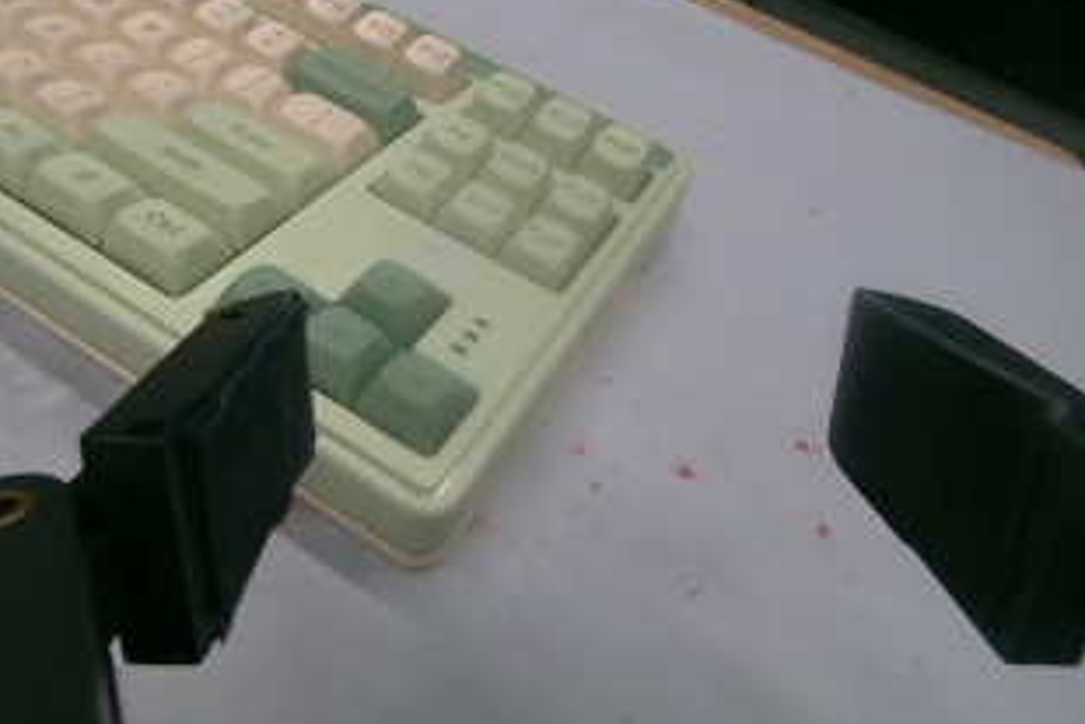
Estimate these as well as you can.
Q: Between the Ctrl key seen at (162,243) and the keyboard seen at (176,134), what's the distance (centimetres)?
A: 4.4
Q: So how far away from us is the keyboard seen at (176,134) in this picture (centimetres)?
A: 19.2
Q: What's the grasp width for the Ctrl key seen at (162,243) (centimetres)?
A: 2.2
